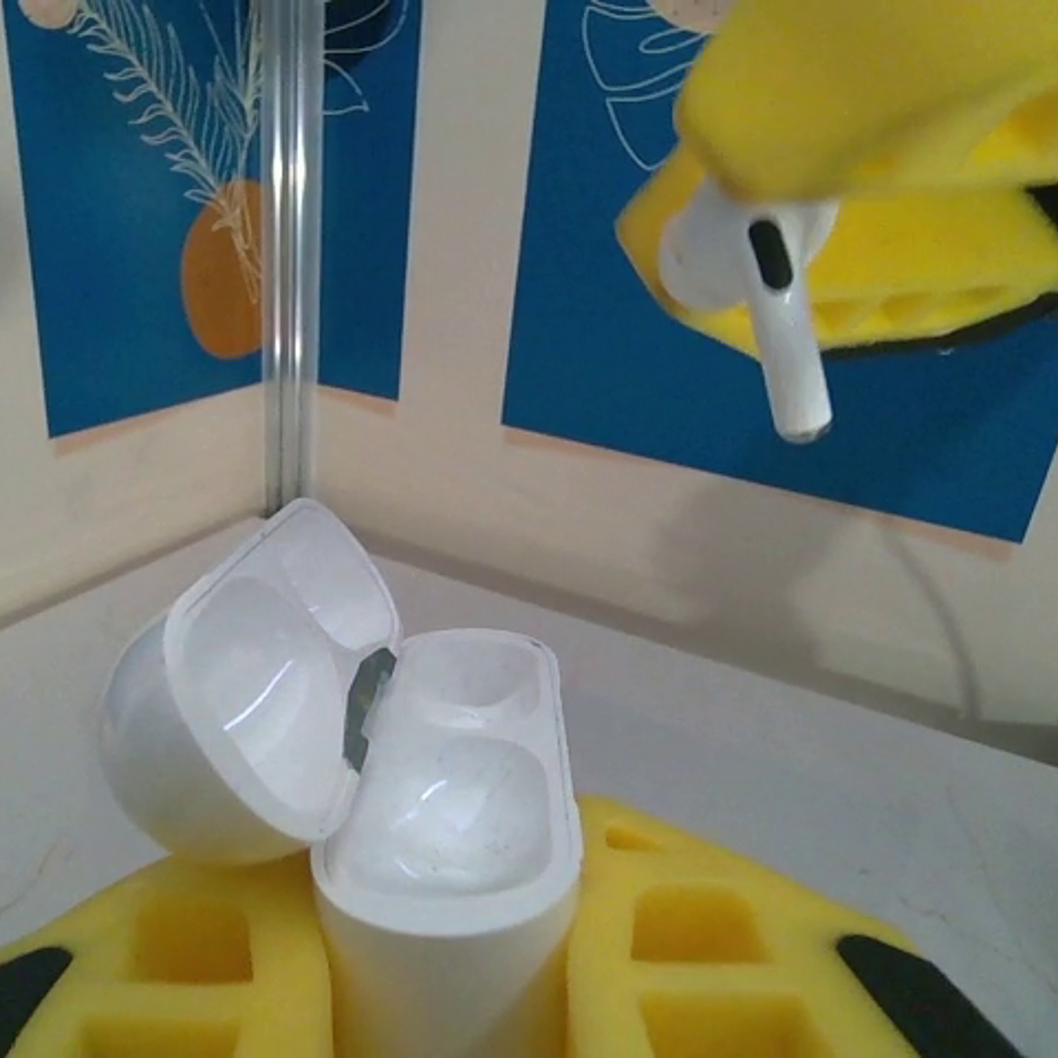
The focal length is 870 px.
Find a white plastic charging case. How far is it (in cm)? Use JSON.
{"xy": [274, 715], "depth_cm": 6.7}
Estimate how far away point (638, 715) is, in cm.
60.4
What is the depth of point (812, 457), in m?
0.67
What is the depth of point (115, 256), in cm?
68.4
